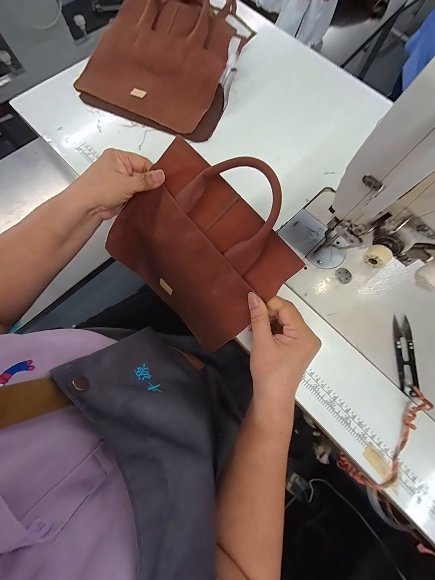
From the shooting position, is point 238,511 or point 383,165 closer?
point 383,165

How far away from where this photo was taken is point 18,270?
0.273 m

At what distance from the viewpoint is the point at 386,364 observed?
0.930ft

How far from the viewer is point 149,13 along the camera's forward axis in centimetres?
39.6

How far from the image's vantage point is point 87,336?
0.814 ft

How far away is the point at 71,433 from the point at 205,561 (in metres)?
0.157

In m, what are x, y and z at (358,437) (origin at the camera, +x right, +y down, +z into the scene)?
(0.175, 0.183, 0.264)

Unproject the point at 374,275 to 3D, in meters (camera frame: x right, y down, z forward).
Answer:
(0.232, -0.021, 0.316)

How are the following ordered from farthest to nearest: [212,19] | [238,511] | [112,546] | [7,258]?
1. [212,19]
2. [7,258]
3. [238,511]
4. [112,546]

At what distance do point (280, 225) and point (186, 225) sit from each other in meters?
0.150

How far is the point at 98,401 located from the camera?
192 mm

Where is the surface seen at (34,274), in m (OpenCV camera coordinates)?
(-0.248, -0.021, 0.290)

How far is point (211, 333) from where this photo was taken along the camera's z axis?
12.80 inches

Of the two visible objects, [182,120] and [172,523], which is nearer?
[172,523]

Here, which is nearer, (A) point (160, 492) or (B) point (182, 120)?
(A) point (160, 492)

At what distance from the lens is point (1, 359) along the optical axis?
181mm

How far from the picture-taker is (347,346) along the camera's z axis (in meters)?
0.290

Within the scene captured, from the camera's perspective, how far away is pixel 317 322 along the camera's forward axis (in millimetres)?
298

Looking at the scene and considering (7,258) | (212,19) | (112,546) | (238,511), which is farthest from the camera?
(212,19)

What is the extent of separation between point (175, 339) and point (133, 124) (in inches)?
15.47

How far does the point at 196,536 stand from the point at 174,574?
3.2 cm

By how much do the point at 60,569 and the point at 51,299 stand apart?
1.830 feet

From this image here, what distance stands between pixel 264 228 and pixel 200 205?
91 millimetres
